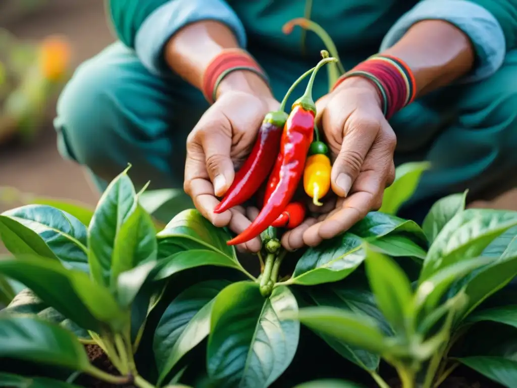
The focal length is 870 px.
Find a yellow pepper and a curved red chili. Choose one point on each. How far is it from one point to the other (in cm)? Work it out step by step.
Yellow pepper: pixel (317, 177), depth ≈ 78.6 cm
Curved red chili: pixel (287, 160), depth ≈ 81.0 cm
Gap across the image ≈ 3.0 cm
Depth gap = 81.0 - 78.6 = 2.4 cm
Distance = √(gap across the image² + depth gap²) = √(3.0² + 2.4²) = 3.8 cm
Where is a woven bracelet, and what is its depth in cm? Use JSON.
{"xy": [227, 68], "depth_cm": 90.3}
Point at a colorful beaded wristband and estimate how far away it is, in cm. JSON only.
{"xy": [387, 81], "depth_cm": 85.8}
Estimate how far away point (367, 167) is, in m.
0.79
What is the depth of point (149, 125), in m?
1.07
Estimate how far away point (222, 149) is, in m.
0.80
